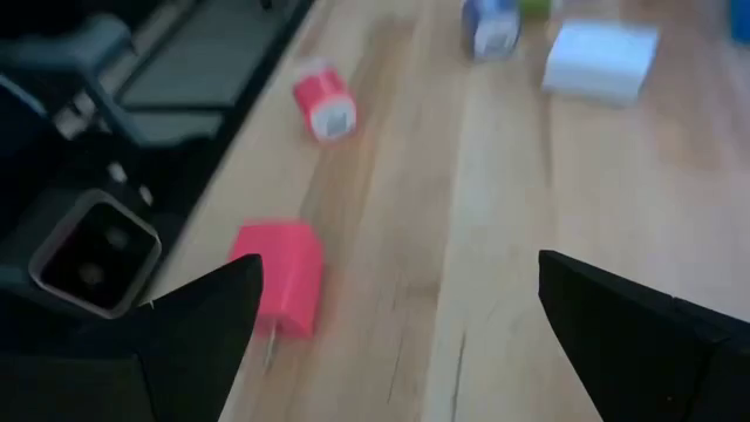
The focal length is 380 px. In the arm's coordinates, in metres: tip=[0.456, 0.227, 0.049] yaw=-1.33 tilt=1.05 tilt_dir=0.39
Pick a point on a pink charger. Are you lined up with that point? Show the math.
Pink charger: pixel (283, 240)
Where the gripper would land if it went straight down: (434, 339)
Error right in the image: about -0.055 m
Error up in the image: about 0.035 m
Image right, in the arm's axes = (cos(yaw), sin(yaw)) = (cos(-1.33), sin(-1.33)) = (0.238, -0.971)
Image up, in the arm's axes = (-sin(yaw), cos(yaw)) = (0.971, 0.238)
Move = error right * image right + error up * image up = -0.055 * (0.238, -0.971) + 0.035 * (0.971, 0.238) = (0.021, 0.062) m
Goal = tip + move = (0.456, 0.227) + (0.021, 0.062) = (0.477, 0.289) m
Length of the move = sqrt(0.021^2 + 0.062^2) = 0.065 m
Lined up (within 0.02 m)? 0.065 >= 0.02, so no
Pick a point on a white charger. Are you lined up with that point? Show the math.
White charger: pixel (600, 59)
Where the gripper would land if it went straight down: (434, 339)
Error right in the image: about 0.101 m
Error up in the image: about 0.127 m
Image right, in the arm's axes = (cos(yaw), sin(yaw)) = (cos(-1.33), sin(-1.33)) = (0.238, -0.971)
Image up, in the arm's axes = (-sin(yaw), cos(yaw)) = (0.971, 0.238)
Move = error right * image right + error up * image up = 0.101 * (0.238, -0.971) + 0.127 * (0.971, 0.238) = (0.147, -0.068) m
Goal = tip + move = (0.456, 0.227) + (0.147, -0.068) = (0.603, 0.159) m
Length of the move = sqrt(0.147^2 + (-0.068)^2) = 0.162 m
Lined up (within 0.02 m)? 0.162 >= 0.02, so no
